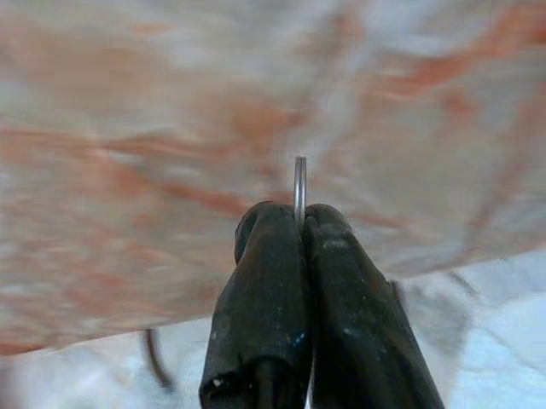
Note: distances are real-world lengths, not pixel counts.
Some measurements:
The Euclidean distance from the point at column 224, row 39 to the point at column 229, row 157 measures 0.101 metres.
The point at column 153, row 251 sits 0.385 metres from the camera.
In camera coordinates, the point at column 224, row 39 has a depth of 0.189 metres.
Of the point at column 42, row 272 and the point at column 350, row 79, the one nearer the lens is the point at column 350, row 79.
